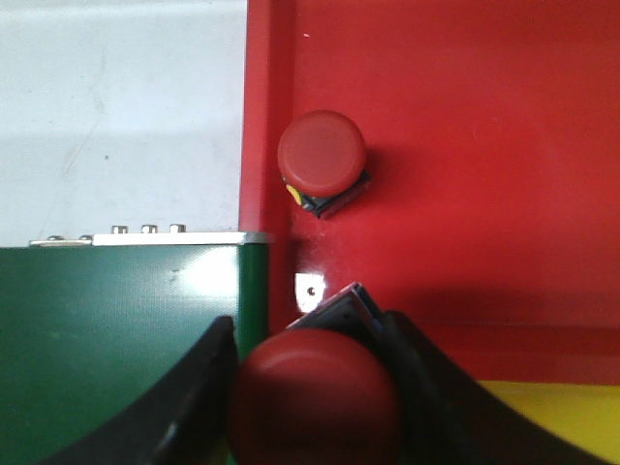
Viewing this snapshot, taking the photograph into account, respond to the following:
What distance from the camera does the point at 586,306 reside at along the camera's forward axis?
251 mm

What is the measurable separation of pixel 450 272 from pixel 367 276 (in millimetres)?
45

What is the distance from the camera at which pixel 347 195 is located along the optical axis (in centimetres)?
24.5

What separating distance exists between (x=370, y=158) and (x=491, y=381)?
0.136 m

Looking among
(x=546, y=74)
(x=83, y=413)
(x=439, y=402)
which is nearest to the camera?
(x=439, y=402)

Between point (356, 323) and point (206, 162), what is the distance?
20.3 cm

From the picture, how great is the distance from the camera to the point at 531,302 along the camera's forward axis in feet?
0.837

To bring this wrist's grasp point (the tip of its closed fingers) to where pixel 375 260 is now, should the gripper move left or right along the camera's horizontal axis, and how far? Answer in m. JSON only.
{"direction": "right", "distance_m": 0.036}

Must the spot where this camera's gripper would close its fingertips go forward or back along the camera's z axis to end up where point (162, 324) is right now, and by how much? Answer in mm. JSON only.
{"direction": "forward", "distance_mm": 94}

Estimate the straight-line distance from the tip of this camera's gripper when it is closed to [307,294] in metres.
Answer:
0.153

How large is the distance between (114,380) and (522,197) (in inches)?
8.92

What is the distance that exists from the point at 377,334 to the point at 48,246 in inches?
6.98

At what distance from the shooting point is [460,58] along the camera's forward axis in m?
0.280

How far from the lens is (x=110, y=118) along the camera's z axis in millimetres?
302

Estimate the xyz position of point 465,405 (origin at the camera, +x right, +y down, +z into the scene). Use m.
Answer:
(0.025, 0.029, 0.075)

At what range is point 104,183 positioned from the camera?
0.293 meters

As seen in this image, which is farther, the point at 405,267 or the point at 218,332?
the point at 405,267

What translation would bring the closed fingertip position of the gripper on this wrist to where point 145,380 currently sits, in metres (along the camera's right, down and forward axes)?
(-0.073, 0.037, 0.092)

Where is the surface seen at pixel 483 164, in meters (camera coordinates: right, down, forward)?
(0.100, -0.032, 0.271)

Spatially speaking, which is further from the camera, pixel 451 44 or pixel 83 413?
pixel 451 44

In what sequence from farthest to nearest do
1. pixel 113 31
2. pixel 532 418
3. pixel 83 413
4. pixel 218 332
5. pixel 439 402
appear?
pixel 113 31, pixel 532 418, pixel 83 413, pixel 218 332, pixel 439 402

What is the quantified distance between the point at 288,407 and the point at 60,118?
11.10 inches

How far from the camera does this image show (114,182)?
11.53 inches

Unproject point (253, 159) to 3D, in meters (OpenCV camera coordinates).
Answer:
(-0.028, -0.032, 0.249)

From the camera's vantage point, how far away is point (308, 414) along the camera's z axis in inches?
3.54

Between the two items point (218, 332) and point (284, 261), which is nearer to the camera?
point (218, 332)

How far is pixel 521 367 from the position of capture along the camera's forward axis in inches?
8.86
